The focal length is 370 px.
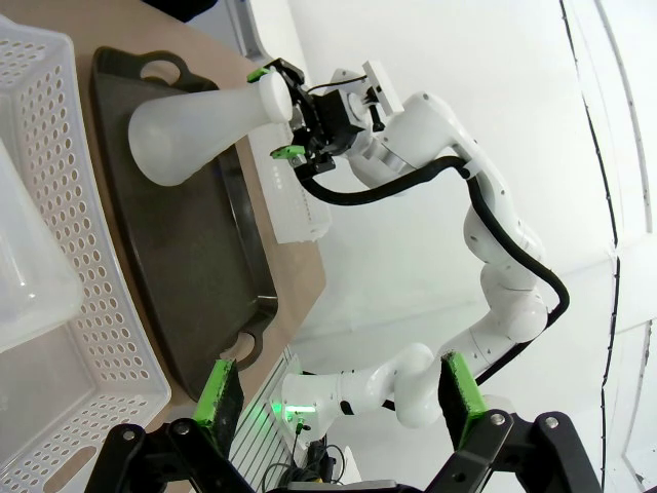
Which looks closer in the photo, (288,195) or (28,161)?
(28,161)

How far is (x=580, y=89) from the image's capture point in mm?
1429

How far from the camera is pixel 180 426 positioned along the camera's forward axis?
9.2 cm

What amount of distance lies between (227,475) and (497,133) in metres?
1.78

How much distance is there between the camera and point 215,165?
21.34 inches

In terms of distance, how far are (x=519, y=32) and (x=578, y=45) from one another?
14.25 inches

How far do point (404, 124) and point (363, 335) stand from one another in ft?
5.18

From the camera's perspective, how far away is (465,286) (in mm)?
1810

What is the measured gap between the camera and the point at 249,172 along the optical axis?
0.67 meters

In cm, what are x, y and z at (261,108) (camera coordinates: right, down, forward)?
(-6.5, -14.0, 34.1)

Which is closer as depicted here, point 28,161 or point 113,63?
point 28,161

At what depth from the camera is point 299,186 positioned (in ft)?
2.31

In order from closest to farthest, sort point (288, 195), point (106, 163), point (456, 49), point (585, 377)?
point (106, 163), point (288, 195), point (456, 49), point (585, 377)

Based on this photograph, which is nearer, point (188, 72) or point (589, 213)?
point (188, 72)

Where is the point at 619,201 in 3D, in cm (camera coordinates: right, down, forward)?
(158.2, -27.1, 156.9)

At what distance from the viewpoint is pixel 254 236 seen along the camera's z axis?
590 mm

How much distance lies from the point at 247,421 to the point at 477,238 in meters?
0.61

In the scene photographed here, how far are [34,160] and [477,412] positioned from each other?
313 mm

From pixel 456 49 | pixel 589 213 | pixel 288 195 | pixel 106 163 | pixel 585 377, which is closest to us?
pixel 106 163

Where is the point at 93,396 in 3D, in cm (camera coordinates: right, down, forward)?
(-19.2, 11.9, 24.6)

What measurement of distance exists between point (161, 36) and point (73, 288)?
430 mm

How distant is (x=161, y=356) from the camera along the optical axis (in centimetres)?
34.9

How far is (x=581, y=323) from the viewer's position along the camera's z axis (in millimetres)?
1797
